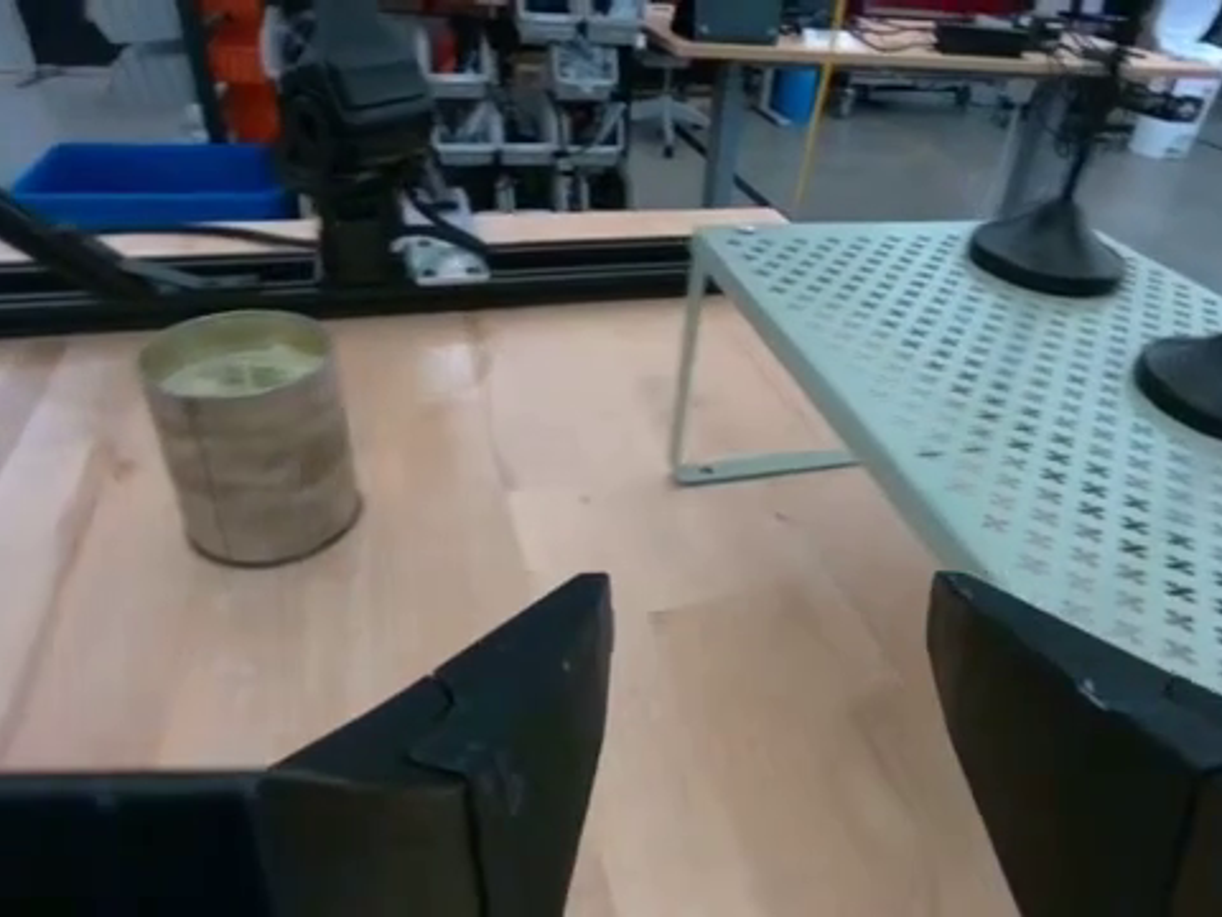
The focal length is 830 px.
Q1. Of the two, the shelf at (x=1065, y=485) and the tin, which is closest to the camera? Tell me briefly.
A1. Closer: the shelf

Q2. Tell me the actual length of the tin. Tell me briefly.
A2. Around 0.114 m long.

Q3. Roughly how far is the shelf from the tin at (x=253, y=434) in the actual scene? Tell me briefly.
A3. Looks like 0.296 m.

